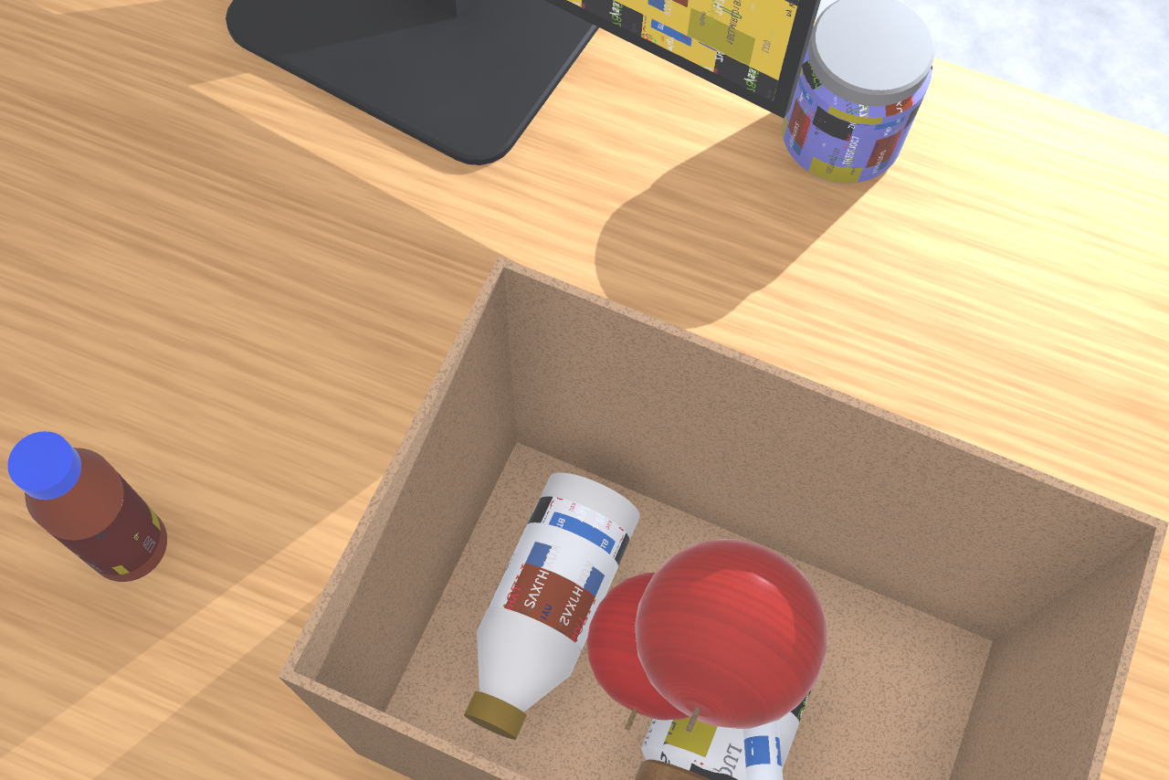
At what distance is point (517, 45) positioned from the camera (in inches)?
34.53

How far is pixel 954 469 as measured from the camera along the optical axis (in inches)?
22.28

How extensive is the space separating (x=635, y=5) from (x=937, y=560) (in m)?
0.352

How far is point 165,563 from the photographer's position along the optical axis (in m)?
0.746

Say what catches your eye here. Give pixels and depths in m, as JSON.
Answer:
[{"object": "bottle", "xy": [548, 598], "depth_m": 0.683}]

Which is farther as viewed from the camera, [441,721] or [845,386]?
[845,386]

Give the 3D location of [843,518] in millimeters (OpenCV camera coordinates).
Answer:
(131, 65, 667)

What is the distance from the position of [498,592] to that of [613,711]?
0.303ft

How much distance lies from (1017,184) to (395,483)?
1.655ft

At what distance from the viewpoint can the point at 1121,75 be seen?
195.2cm

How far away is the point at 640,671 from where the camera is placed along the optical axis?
606 millimetres

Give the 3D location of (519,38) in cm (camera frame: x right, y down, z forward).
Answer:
(-4.4, -23.4, 87.9)

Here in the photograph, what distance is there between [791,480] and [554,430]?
14.4cm

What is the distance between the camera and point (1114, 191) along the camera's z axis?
0.854 meters

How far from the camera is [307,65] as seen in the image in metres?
0.867

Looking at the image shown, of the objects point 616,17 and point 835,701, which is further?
point 616,17

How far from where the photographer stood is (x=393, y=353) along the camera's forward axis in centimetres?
79.9

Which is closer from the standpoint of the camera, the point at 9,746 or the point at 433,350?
the point at 9,746
